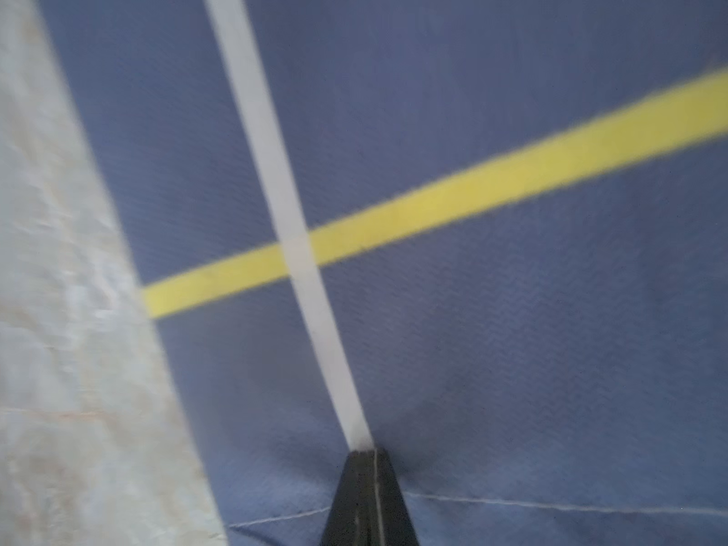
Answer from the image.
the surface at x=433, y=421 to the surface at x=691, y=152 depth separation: 3 cm.
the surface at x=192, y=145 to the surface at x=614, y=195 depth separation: 3 cm.
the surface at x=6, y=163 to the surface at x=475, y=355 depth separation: 4 cm.
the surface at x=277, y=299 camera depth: 10 cm.
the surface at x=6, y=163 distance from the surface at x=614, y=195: 21 cm.
